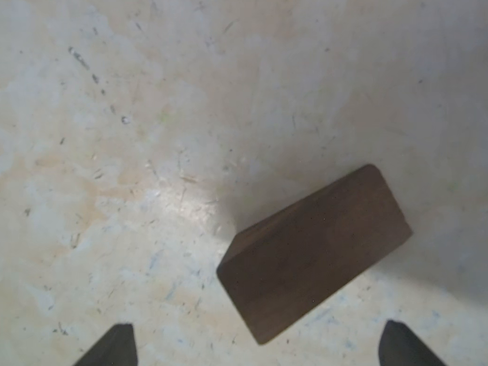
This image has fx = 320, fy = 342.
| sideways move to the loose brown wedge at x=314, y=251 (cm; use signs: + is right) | 1.6 |
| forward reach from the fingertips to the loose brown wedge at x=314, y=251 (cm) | 1.2 |
